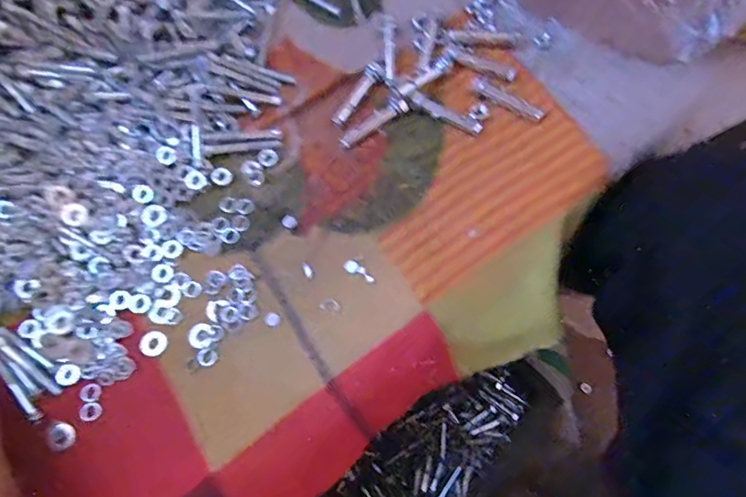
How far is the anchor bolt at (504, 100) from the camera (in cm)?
33.3
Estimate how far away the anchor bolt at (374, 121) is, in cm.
33.4
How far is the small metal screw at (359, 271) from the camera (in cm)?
30.6
